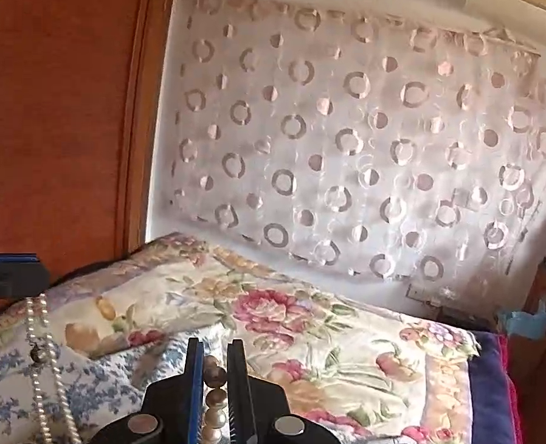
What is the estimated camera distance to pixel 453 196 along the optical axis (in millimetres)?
1891

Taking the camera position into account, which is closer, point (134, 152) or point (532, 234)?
point (134, 152)

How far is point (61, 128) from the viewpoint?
1012 mm

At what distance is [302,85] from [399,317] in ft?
4.451

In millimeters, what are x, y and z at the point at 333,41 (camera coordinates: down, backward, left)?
(-1013, -1924, -367)

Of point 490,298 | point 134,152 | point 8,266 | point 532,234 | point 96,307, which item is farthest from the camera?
point 490,298

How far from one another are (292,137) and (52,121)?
139.0 cm

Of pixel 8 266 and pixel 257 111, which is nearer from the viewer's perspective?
pixel 8 266

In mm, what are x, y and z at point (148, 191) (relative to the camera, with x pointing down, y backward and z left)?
(-213, -2434, 837)

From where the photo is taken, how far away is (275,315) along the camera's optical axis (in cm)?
124.5

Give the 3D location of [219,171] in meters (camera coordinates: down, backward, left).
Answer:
(-0.316, -2.296, 0.324)

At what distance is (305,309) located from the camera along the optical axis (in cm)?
130.8

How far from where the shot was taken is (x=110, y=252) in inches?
55.26

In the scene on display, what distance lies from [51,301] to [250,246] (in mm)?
1520

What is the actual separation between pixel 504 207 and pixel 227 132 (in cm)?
167.0

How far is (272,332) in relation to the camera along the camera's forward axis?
1140 mm

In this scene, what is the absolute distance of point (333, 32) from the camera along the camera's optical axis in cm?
191.2

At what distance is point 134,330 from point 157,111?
1.742 metres

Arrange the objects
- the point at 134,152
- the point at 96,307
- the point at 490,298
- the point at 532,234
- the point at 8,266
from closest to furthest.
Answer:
the point at 8,266 → the point at 96,307 → the point at 134,152 → the point at 532,234 → the point at 490,298

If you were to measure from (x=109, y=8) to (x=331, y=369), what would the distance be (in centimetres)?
135.5

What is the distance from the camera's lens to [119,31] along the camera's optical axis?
1.121 meters

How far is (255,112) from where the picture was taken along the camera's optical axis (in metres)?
2.147

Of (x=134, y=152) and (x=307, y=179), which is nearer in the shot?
(x=134, y=152)
